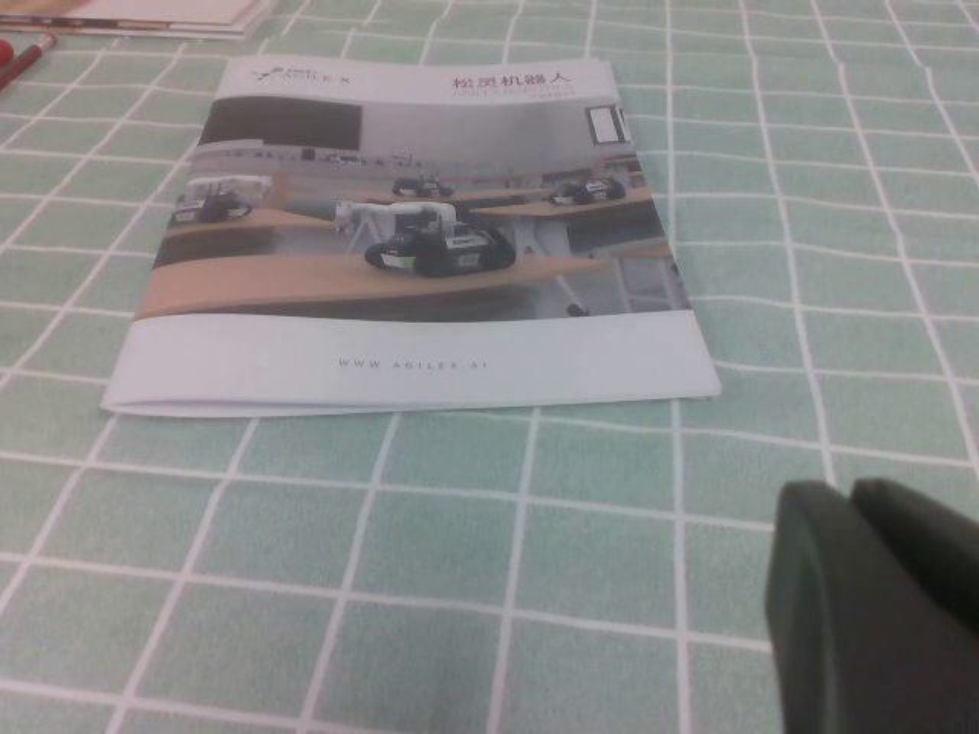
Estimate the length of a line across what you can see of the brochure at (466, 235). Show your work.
Actual size ≈ 21.3 cm
Endpoints: (162, 235), (664, 235)
Size in the image = 664 - 162 = 502 px
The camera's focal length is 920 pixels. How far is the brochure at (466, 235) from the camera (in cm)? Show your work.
Depth = focal length × actual size / size in the image = 920 × 21.3 / 502 = 39.0 cm
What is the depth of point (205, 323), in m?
0.351
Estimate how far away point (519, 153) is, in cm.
45.1
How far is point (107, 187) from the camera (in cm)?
44.3
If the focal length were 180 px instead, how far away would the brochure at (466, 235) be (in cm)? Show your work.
Depth = focal length × actual size / size in the image = 180 × 21.3 / 502 = 7.6 cm
